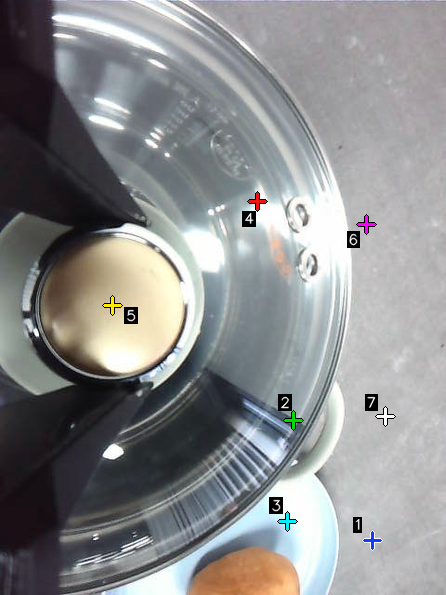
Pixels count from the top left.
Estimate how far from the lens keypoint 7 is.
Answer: 404 mm.
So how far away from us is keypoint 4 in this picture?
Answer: 208 mm.
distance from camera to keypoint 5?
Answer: 113 mm.
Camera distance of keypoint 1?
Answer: 410 mm.
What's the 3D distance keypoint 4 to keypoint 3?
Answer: 286 mm.
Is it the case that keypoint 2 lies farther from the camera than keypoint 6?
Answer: No.
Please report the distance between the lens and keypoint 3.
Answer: 364 mm.
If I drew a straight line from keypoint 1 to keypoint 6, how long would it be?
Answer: 301 mm.
